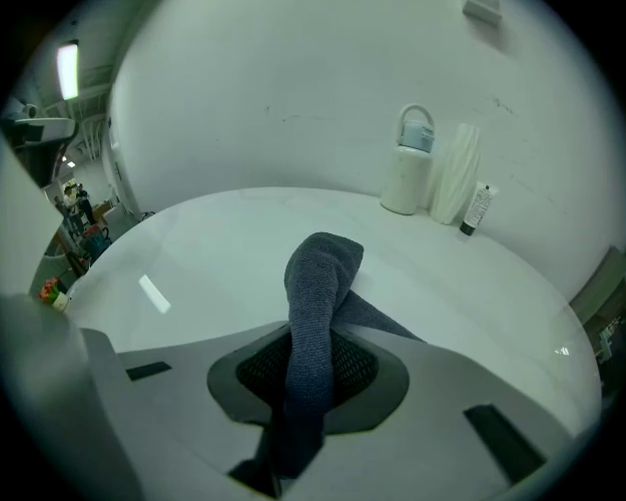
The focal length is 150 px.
depth of the white kettle seen at x=409, y=166 (centimeters) ... 22.9
depth reading for the spot at pixel x=320, y=151 (centimeters) ... 34.7
z offset the spot at pixel x=254, y=141 from the spot at pixel x=236, y=308 (centimeters) ... 26.2
farther from camera (the spot at pixel x=391, y=142 vs the spot at pixel x=370, y=278) ... spot at pixel x=391, y=142
true distance the white kettle seen at x=409, y=166 to the spot at pixel x=394, y=178 (centimeters) ... 3.8
the spot at pixel x=340, y=205 distance to camera (centimeters) ... 30.2
